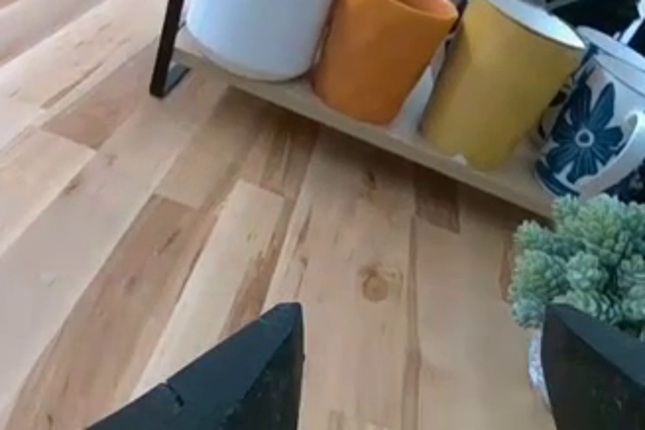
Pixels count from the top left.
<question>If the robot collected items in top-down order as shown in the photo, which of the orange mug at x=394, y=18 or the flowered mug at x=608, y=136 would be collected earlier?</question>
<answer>the orange mug</answer>
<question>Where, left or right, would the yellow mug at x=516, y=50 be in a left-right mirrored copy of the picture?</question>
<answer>left</answer>
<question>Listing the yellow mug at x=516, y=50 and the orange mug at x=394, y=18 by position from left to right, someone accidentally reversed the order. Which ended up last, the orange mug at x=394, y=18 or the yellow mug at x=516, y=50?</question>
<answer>the orange mug</answer>
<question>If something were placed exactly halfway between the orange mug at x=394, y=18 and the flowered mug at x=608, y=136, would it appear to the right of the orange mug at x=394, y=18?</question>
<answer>yes</answer>
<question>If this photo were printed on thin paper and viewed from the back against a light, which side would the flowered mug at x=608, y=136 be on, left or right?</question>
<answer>left</answer>
